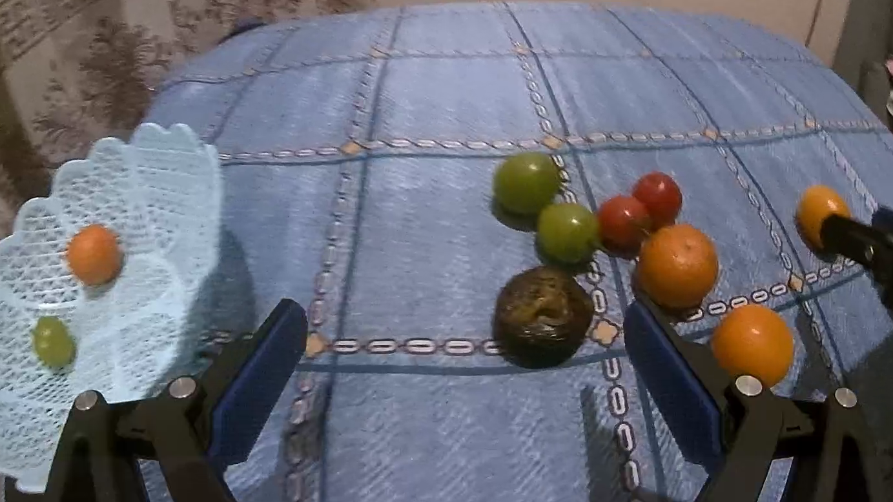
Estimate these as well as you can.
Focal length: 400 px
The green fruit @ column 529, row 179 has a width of three centimetres.
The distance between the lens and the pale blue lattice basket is nineteen centimetres.
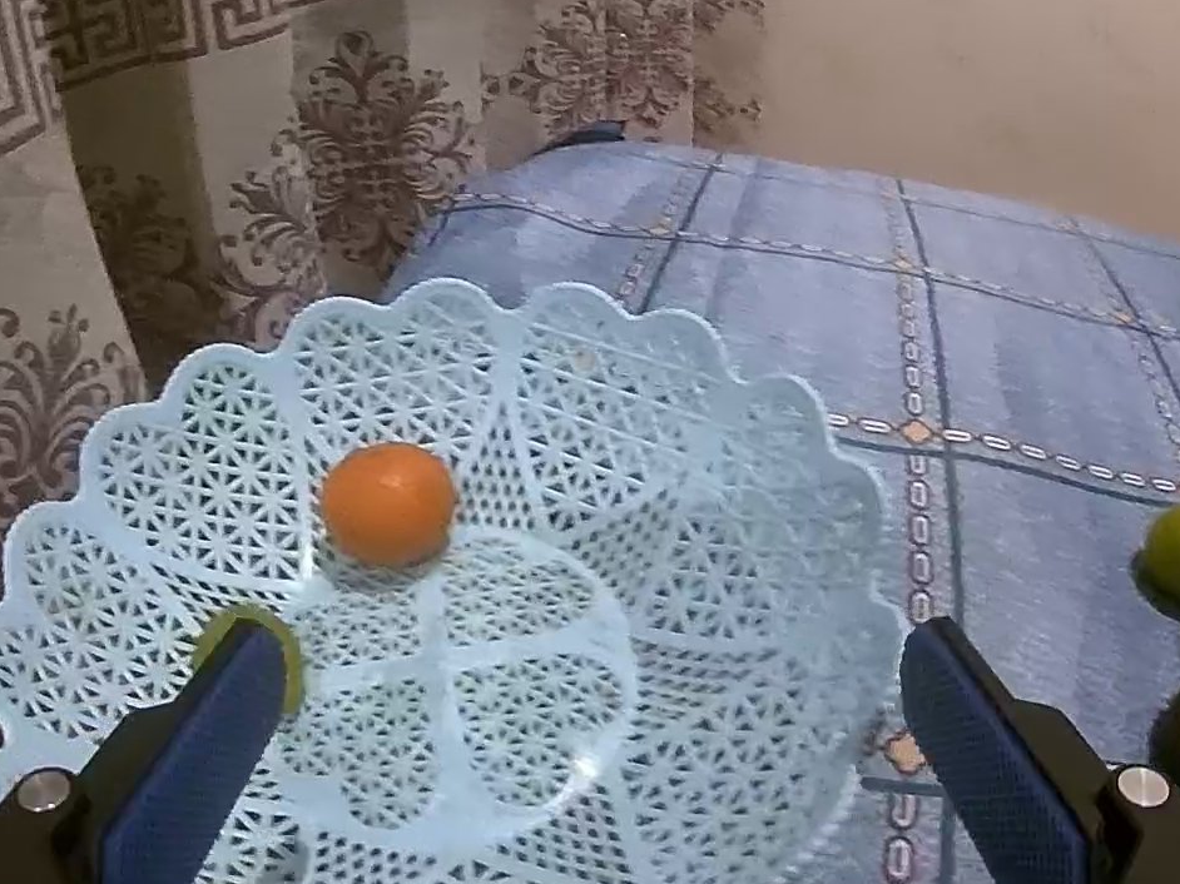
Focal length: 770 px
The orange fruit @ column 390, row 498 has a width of four centimetres.
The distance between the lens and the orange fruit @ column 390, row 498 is twenty-one centimetres.
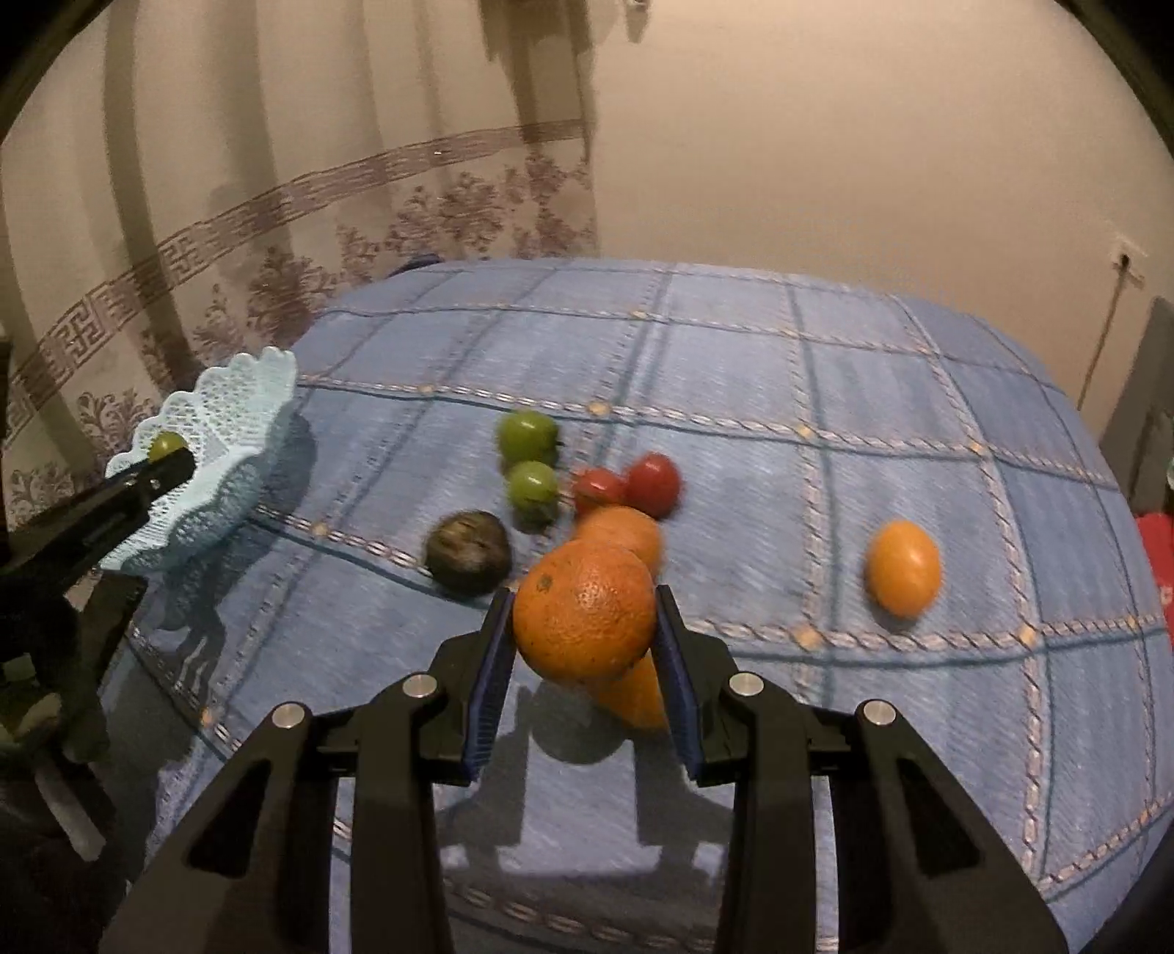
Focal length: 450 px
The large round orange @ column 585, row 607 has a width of three centimetres.
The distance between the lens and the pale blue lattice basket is twenty-nine centimetres.
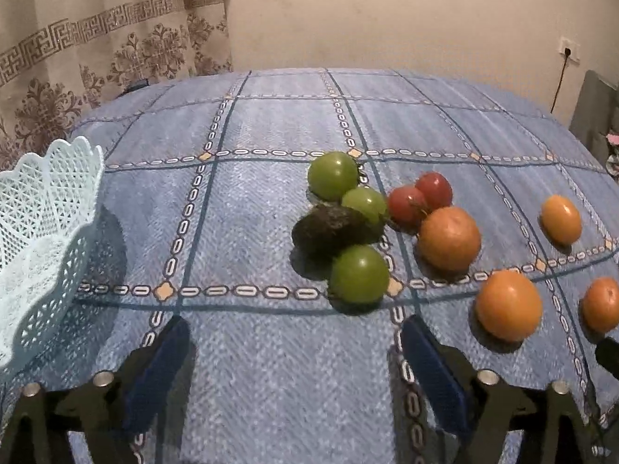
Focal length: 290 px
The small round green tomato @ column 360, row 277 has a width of three centimetres.
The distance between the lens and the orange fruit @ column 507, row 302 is eleven centimetres.
